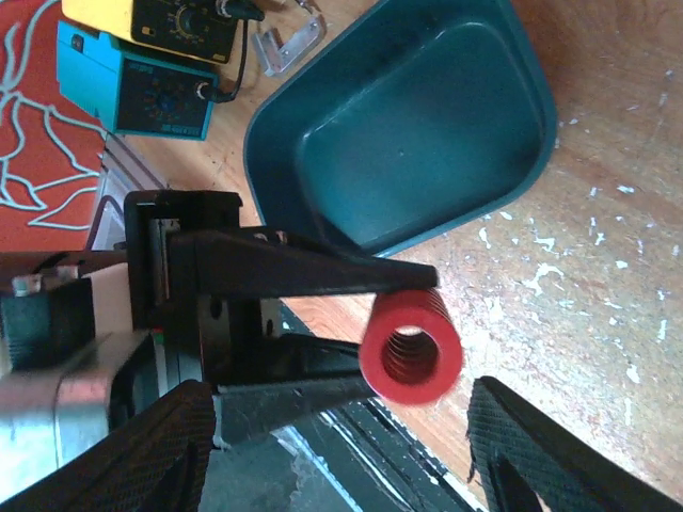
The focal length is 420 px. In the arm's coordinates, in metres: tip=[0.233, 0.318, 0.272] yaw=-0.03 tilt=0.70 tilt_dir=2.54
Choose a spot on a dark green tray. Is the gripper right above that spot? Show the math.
Dark green tray: pixel (534, 128)
Going straight down, the gripper lands at: (407, 355)
Error right in the image ≈ -0.013 m, after correcting for the viewing angle (in raw pixels, the point is right of the landing spot)
Error up in the image ≈ 0.099 m
Image right, in the arm's axes = (cos(yaw), sin(yaw)) = (cos(-0.03), sin(-0.03)) = (1.000, -0.030)
Image up, in the arm's axes = (-sin(yaw), cos(yaw)) = (0.030, 1.000)
Move = error right × image right + error up × image up = -0.013 × (1.000, -0.030) + 0.099 × (0.030, 1.000) = (-0.010, 0.099) m
Goal = tip + move = (0.233, 0.318) + (-0.010, 0.099) = (0.223, 0.417) m
Length of the move = √((-0.010)² + 0.099²) = 0.100 m
Lined up (within 0.02 m)? 0.100 ≥ 0.02, so no
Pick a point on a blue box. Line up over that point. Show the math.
Blue box: pixel (128, 91)
Going straight down, the gripper lands at: (407, 355)
Error right in the image ≈ -0.372 m
Error up in the image ≈ 0.162 m
Image right, in the arm's axes = (cos(yaw), sin(yaw)) = (cos(-0.03), sin(-0.03)) = (1.000, -0.030)
Image up, in the arm's axes = (-sin(yaw), cos(yaw)) = (0.030, 1.000)
Move = error right × image right + error up × image up = -0.372 × (1.000, -0.030) + 0.162 × (0.030, 1.000) = (-0.367, 0.173) m
Goal = tip + move = (0.233, 0.318) + (-0.367, 0.173) = (-0.134, 0.491) m
Length of the move = √((-0.367)² + 0.173²) = 0.406 m
Lined up already (within 0.02 m)? 0.406 ≥ 0.02, so no
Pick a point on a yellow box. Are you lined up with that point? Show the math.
Yellow box: pixel (148, 27)
Going straight down, the gripper lands at: (407, 355)
Error right in the image ≈ -0.331 m
Error up in the image ≈ 0.214 m
Image right, in the arm's axes = (cos(yaw), sin(yaw)) = (cos(-0.03), sin(-0.03)) = (1.000, -0.030)
Image up, in the arm's axes = (-sin(yaw), cos(yaw)) = (0.030, 1.000)
Move = error right × image right + error up × image up = -0.331 × (1.000, -0.030) + 0.214 × (0.030, 1.000) = (-0.325, 0.224) m
Goal = tip + move = (0.233, 0.318) + (-0.325, 0.224) = (-0.092, 0.542) m
Length of the move = √((-0.325)² + 0.224²) = 0.395 m
Lined up (within 0.02 m)? 0.395 ≥ 0.02, so no
